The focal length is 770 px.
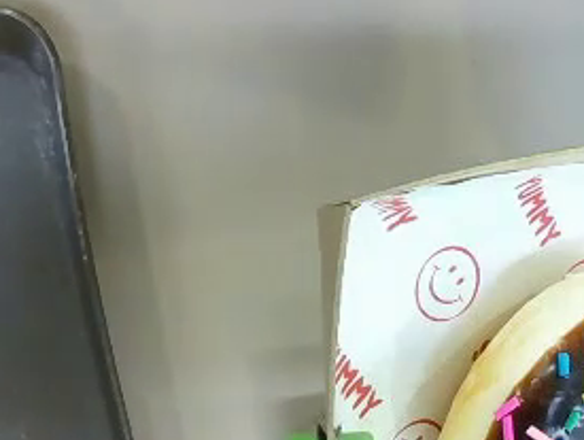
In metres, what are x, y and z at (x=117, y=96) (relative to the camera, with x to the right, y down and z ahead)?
(-0.076, -0.053, 0.325)

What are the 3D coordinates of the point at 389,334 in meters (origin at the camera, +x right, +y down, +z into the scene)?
(0.019, 0.022, 0.148)

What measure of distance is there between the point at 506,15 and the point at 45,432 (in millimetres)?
295

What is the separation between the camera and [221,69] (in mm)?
321

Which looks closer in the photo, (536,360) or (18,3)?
(536,360)

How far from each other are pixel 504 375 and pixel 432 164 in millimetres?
192

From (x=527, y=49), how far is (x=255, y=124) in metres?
0.122

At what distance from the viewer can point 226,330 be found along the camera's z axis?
0.352 meters

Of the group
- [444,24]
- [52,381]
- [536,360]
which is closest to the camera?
[536,360]

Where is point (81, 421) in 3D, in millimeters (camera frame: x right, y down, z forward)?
(-105, 99, 363)

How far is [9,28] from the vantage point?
11.76 inches

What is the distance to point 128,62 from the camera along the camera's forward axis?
0.321 m

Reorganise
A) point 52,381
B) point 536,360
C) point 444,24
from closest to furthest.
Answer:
point 536,360
point 444,24
point 52,381

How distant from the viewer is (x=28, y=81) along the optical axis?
322 millimetres

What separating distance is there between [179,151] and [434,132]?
11.1 centimetres

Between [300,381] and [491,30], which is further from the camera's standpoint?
[300,381]

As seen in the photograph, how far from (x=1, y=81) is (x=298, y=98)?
0.435ft

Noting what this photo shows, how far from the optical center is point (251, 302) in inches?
13.70

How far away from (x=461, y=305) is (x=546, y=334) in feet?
0.060

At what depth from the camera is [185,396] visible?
0.361 metres

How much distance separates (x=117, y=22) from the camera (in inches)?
12.49

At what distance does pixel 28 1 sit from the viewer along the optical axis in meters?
0.315

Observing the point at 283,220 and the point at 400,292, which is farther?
the point at 283,220
